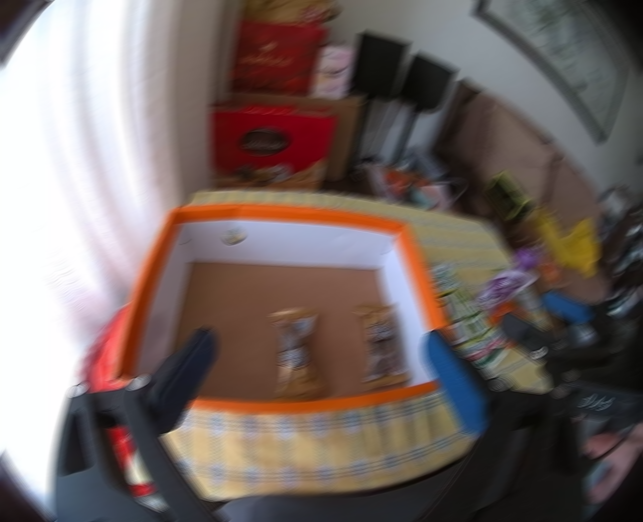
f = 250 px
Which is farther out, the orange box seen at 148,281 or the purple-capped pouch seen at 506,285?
the purple-capped pouch
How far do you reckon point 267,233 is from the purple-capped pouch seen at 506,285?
0.290 m
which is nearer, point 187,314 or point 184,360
point 184,360
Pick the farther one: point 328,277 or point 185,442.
point 328,277
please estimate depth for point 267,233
0.257 m
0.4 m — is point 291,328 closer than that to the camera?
yes
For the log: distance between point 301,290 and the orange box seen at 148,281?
0.156 m
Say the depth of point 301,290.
0.266 m
